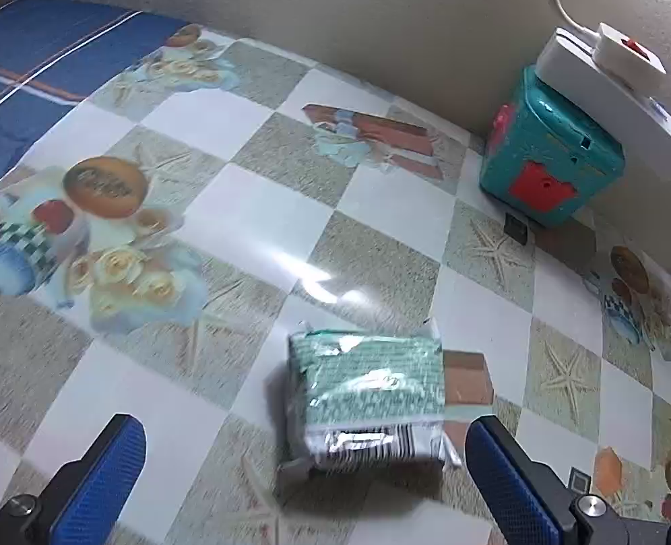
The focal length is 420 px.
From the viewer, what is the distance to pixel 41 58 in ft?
0.785

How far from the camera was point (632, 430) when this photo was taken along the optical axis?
207mm

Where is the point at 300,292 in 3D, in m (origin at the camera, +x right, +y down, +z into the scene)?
(-0.016, 0.009, 0.191)

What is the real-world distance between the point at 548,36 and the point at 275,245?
24.0cm

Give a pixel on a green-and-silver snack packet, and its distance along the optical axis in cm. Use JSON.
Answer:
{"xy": [365, 400], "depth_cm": 14.5}

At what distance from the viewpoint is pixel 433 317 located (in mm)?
205

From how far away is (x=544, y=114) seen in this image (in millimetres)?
211

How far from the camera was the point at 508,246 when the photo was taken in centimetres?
25.3

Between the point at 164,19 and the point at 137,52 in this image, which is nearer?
the point at 137,52

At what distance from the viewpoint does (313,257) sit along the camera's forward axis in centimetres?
20.4

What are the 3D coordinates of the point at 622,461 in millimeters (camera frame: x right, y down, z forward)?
(183, 111, 193)

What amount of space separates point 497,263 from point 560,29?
6.40 inches

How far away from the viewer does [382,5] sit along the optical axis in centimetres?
25.8

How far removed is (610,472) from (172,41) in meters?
0.429

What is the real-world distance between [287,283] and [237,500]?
99mm

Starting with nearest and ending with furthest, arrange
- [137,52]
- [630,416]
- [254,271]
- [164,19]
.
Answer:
[254,271], [630,416], [137,52], [164,19]

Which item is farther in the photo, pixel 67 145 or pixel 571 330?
pixel 571 330

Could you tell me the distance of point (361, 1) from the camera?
0.854 ft
